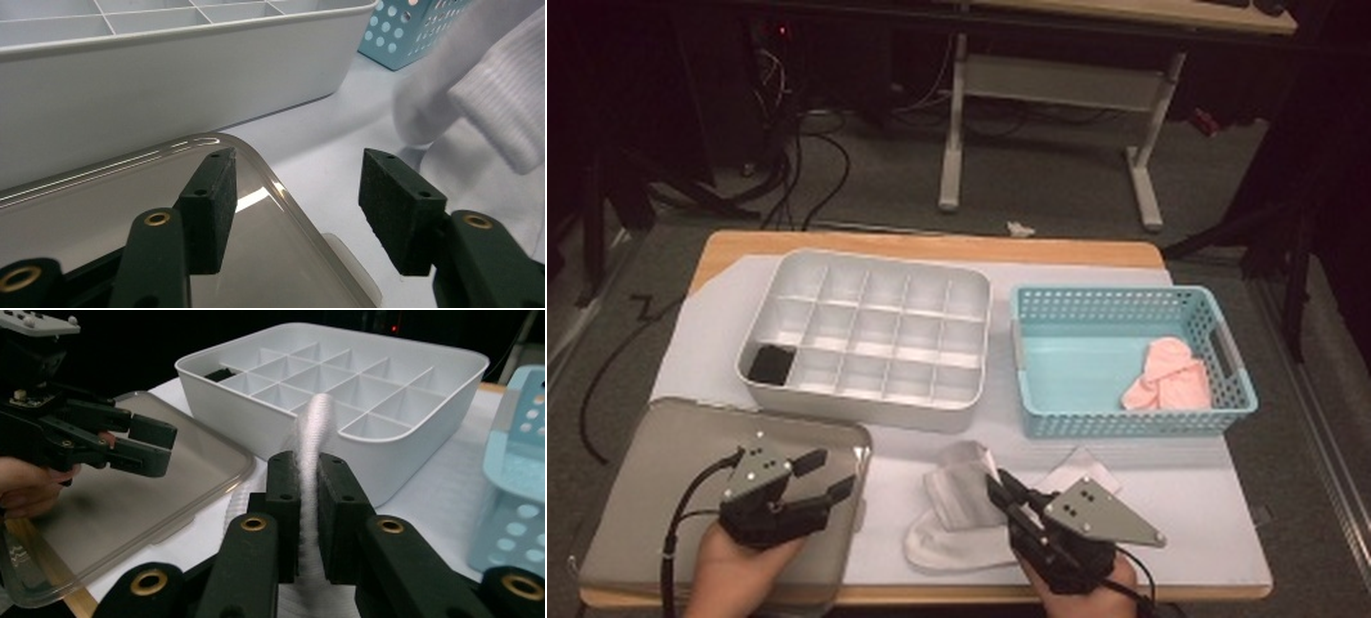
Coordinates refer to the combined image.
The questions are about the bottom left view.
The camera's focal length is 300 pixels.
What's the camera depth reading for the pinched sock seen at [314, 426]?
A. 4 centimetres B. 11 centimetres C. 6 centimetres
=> B.
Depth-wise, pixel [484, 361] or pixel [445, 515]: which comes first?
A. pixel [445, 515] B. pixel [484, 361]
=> A.
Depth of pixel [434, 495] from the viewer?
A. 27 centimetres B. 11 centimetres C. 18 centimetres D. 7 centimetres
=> A.
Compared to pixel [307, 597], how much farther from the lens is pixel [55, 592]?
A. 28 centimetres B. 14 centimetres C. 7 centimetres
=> B.
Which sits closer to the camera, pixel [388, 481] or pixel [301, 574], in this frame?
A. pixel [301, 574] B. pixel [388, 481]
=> A.
